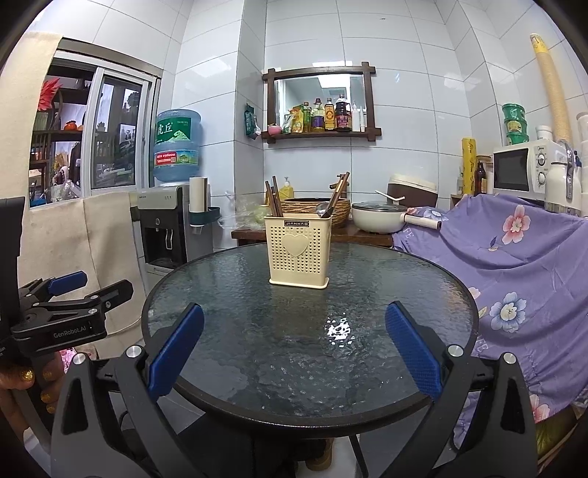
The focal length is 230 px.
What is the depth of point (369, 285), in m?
0.49
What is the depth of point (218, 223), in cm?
112.8
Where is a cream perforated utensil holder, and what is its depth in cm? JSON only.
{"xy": [298, 239], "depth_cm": 47.3}
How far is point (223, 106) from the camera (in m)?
1.07
